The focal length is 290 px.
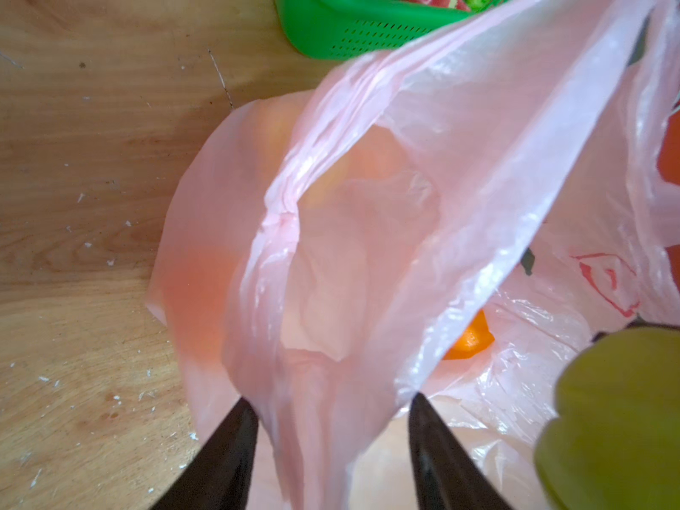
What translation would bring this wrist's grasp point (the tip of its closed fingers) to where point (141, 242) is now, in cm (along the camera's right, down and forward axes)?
(-14.3, -5.7, 11.1)

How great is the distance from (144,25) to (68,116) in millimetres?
94

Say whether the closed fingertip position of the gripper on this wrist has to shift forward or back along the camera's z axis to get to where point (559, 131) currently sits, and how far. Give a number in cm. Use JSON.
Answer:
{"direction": "back", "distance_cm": 2.0}

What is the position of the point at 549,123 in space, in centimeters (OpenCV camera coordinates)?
(5.4, -3.2, 7.5)

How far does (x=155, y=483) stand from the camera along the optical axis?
0.196 metres

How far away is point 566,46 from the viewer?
0.259 feet

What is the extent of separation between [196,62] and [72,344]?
224 millimetres

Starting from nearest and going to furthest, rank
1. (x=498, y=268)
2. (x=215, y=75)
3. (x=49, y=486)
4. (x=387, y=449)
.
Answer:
(x=498, y=268) → (x=49, y=486) → (x=215, y=75) → (x=387, y=449)

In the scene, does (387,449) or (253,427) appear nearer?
(253,427)

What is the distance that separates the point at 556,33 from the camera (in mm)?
80

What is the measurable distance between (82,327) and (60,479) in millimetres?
85

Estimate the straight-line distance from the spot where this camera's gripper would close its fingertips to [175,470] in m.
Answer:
0.180

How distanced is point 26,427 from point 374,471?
255 millimetres

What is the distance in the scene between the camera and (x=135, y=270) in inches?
7.99

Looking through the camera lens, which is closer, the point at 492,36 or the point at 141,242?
the point at 492,36

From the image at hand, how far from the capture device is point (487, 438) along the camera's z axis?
0.235 m

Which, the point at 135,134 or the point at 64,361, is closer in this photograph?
the point at 64,361

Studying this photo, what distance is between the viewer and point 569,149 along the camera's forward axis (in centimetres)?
7.6

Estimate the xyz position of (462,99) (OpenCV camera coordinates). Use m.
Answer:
(0.039, -0.047, 0.092)

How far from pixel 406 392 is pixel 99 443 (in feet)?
0.712

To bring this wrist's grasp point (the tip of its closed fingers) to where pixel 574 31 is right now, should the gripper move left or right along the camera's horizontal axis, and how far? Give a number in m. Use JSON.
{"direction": "right", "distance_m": 0.068}

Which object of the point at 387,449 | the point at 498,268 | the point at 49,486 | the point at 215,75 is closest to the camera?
the point at 498,268

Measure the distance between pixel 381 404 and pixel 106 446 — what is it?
0.682ft

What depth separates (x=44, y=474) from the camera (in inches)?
6.79

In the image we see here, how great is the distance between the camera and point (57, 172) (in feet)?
0.620

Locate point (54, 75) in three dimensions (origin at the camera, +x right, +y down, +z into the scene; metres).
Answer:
(-0.205, -0.120, 0.194)

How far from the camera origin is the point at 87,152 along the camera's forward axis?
0.197 meters
